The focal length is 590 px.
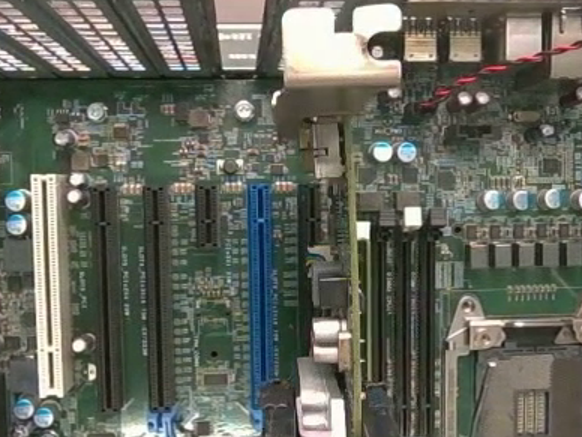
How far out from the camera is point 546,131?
24.0 centimetres

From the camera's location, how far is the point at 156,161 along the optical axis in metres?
0.237

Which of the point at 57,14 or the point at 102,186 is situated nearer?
the point at 57,14

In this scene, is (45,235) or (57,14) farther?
(45,235)

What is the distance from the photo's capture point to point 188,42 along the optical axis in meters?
0.184

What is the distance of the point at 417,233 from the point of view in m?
0.239

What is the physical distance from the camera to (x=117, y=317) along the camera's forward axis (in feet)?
0.776

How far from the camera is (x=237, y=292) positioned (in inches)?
9.52

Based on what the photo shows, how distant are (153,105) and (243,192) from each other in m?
0.050

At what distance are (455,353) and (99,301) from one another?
148 mm

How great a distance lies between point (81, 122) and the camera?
23.5 centimetres

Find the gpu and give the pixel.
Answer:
(326, 383)

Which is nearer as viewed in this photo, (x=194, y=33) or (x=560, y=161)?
(x=194, y=33)

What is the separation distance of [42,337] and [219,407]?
76mm

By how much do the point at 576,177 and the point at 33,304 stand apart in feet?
0.761

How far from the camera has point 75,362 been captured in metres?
0.236

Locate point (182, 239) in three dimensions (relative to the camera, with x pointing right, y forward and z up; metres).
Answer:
(-0.044, 0.239, -0.009)

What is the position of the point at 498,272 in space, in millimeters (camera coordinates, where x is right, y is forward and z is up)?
(88, 250, -23)
